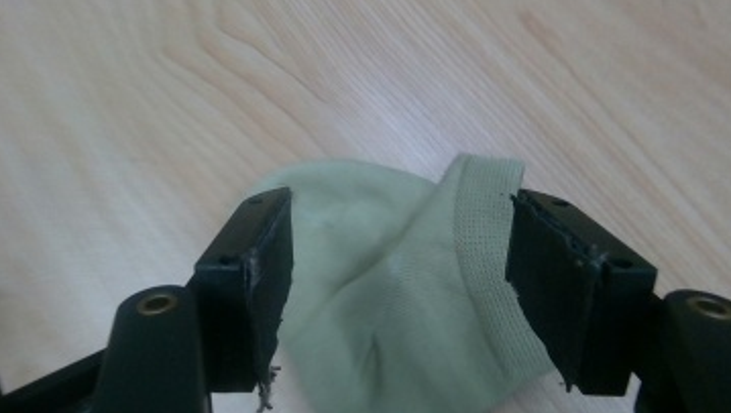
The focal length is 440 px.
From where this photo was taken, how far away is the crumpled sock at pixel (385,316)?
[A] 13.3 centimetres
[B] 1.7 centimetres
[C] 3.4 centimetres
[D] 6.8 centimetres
A

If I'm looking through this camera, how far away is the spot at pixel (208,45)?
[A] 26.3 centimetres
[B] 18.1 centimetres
B

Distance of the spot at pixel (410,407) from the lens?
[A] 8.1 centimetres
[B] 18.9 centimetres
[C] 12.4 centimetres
C

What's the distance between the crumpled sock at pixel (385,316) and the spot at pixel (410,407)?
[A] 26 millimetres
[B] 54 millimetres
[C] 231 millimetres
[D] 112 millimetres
A

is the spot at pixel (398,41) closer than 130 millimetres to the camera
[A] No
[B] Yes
A

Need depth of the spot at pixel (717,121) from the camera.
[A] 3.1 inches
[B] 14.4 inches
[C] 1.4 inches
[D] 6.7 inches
D

